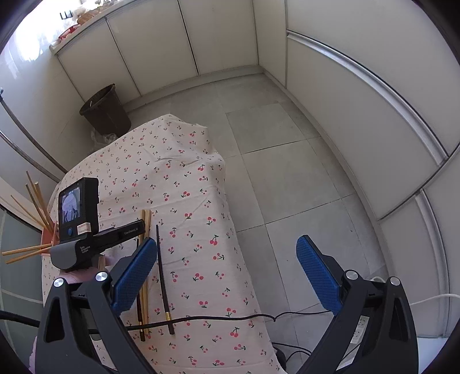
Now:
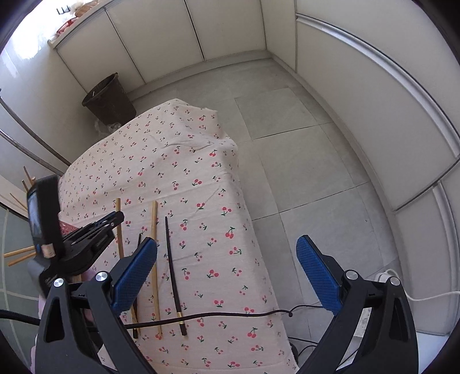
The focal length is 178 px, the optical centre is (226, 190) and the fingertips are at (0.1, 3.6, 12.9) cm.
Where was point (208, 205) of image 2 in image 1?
[194, 215]
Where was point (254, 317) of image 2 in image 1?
[237, 320]
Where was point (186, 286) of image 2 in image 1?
[174, 288]
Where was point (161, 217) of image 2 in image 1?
[152, 225]
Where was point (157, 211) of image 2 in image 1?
[149, 220]
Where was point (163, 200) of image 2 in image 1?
[155, 210]
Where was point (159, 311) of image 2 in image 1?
[148, 311]
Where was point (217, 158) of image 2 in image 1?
[204, 172]
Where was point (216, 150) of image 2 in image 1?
[204, 165]
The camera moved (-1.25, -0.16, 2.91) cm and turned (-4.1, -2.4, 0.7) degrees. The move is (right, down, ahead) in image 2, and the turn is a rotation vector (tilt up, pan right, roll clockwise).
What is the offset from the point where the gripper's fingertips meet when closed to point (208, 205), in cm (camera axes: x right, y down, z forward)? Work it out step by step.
Match in image 1: (194, 215)
Lens distortion: small
Corrected for the turn = (194, 215) rotated by (4.1, 2.4, -0.7) degrees = (202, 202)
Parallax in x = 202 - 208 = -6 px, too small to triangulate
Depth ≈ 28.0 cm
Right of the camera ≈ -3.0 cm
Down from the camera ≈ 2.4 cm
Offset = (right, down, depth) - fingertips = (-3.0, 2.4, 28.0) - (0.1, 3.6, 12.9) = (-3.1, -1.2, 15.1) cm
Between the fingers? no
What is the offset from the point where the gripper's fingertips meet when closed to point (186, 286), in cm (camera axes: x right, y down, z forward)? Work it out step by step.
Match in image 1: (174, 288)
Lens distortion: too large to triangulate
Depth ≈ 23.1 cm
Right of the camera ≈ -6.1 cm
Down from the camera ≈ 14.4 cm
Offset = (right, down, depth) - fingertips = (-6.1, 14.4, 23.1) - (0.1, 3.6, 12.9) = (-6.2, 10.8, 10.2) cm
Between the fingers? no
